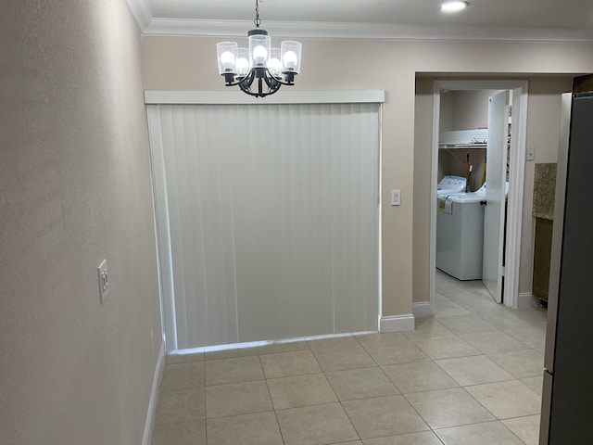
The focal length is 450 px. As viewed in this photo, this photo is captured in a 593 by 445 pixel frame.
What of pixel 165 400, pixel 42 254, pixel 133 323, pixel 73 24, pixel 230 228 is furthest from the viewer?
pixel 230 228

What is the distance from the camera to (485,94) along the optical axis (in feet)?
18.1

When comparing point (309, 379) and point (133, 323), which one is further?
point (309, 379)

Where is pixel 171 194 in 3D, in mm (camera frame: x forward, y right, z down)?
(3289, -915, -207)

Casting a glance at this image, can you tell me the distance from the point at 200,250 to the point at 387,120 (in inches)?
69.2

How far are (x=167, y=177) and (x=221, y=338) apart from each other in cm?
132

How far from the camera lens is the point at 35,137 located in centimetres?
102

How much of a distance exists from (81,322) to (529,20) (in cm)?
355

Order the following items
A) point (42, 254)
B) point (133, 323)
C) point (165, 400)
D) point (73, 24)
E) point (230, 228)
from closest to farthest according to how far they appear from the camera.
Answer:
point (42, 254) → point (73, 24) → point (133, 323) → point (165, 400) → point (230, 228)

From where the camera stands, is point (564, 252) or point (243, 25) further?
point (243, 25)

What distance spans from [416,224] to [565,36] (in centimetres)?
192

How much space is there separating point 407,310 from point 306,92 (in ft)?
6.44

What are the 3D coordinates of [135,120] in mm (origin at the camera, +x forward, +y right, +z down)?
(2697, -968, -611)

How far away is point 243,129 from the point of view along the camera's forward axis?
331 cm

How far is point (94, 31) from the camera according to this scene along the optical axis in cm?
173

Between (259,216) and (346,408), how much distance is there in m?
1.50

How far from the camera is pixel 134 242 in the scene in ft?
7.73

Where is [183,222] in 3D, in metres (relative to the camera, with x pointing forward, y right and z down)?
(3.33, -0.84, 0.00)

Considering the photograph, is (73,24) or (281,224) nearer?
(73,24)

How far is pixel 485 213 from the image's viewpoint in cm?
485

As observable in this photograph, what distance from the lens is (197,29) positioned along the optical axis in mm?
3117

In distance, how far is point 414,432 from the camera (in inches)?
95.3

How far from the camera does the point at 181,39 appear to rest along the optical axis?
3.14 meters
